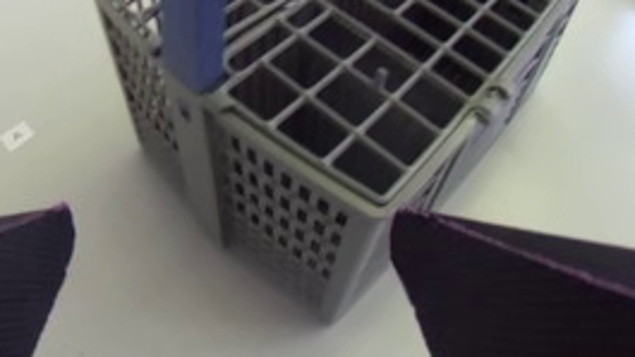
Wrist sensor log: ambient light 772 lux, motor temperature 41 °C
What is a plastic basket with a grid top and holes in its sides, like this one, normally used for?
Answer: It is normally used to hold cutlery in a dishwasher.
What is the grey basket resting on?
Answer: The grey basket is resting on a white surface.
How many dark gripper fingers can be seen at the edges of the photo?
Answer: Two
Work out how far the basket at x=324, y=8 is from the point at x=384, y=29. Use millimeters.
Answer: 22
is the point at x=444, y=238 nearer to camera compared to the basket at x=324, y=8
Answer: yes
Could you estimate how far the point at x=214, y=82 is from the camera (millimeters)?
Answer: 155
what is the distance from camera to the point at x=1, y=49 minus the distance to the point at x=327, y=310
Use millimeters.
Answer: 89
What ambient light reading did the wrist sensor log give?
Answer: 772 lux
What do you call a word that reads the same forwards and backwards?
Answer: A palindrome
